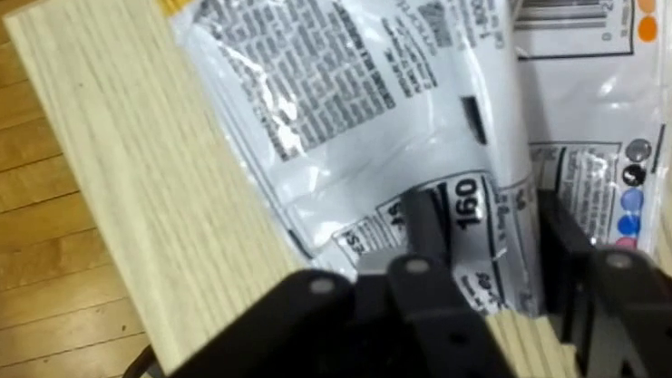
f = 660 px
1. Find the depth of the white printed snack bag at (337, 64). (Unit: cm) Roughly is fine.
15
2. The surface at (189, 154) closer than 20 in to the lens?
yep
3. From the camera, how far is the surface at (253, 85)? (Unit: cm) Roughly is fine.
15
